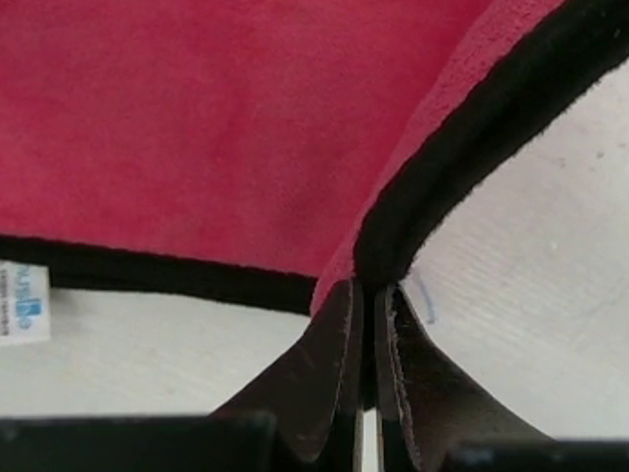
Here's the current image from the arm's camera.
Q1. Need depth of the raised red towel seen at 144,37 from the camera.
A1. ~22.2 centimeters

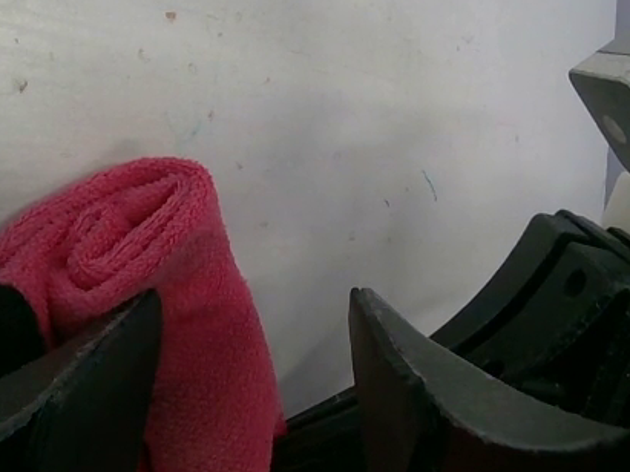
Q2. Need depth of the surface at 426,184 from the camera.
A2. ~30.6 centimeters

